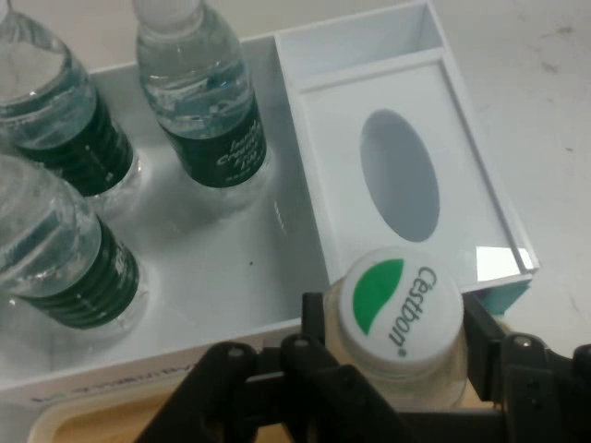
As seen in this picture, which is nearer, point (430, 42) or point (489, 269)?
point (489, 269)

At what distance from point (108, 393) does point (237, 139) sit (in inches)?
6.77

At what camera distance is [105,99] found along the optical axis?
0.387m

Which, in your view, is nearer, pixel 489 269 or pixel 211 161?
pixel 489 269

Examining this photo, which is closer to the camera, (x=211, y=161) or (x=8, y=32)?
(x=8, y=32)

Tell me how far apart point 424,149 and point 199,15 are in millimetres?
148

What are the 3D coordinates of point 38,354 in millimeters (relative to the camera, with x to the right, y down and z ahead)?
(-162, 84, 354)

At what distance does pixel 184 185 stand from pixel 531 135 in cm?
25.5

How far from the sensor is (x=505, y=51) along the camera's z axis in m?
0.438

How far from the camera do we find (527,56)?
1.424 feet

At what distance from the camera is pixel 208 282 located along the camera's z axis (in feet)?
1.249

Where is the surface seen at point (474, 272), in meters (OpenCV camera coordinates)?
(0.094, 0.027, 0.296)

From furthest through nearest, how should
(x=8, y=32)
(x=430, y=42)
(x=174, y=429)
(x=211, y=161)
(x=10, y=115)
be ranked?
(x=430, y=42) → (x=211, y=161) → (x=10, y=115) → (x=8, y=32) → (x=174, y=429)

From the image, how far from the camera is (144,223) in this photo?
15.88 inches

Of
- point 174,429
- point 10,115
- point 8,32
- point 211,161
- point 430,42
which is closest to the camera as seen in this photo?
point 174,429

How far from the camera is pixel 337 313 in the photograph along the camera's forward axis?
16.2cm

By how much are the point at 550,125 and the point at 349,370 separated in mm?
356

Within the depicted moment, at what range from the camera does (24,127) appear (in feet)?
0.999

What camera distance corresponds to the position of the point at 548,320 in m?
0.352

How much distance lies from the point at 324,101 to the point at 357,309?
0.213 m

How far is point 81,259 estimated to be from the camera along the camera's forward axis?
0.284 m

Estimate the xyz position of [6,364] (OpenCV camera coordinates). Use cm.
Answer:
(-16.1, 8.0, 31.5)

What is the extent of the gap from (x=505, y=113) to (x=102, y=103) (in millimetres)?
282
